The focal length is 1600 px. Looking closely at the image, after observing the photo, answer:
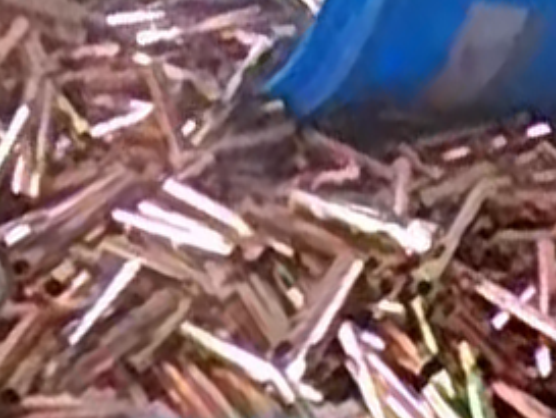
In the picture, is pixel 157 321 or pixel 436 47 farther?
pixel 436 47

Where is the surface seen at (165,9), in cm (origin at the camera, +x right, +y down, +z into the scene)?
(-7.7, -13.7, 109.2)

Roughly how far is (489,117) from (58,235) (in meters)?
0.280

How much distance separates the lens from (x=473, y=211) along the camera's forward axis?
86.9 centimetres

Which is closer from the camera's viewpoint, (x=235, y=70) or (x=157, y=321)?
(x=157, y=321)

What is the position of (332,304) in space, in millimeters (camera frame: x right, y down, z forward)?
(28, 49, 833)

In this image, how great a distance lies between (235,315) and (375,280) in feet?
0.248

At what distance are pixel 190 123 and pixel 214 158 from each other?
0.122ft

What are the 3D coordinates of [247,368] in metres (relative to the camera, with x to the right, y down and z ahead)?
(-0.016, 0.082, 0.833)

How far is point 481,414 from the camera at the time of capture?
2.703 feet

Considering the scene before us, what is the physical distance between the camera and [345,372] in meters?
0.819

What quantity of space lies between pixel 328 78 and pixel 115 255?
0.591 feet

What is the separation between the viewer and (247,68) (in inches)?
38.45

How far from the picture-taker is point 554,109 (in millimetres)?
985

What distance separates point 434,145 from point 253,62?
0.404ft

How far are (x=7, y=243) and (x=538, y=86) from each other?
33.5cm

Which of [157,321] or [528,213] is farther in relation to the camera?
[528,213]

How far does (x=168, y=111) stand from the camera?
94.5cm

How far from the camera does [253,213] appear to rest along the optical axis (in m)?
0.872

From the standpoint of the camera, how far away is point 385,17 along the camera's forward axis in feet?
3.032

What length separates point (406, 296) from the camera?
833 millimetres
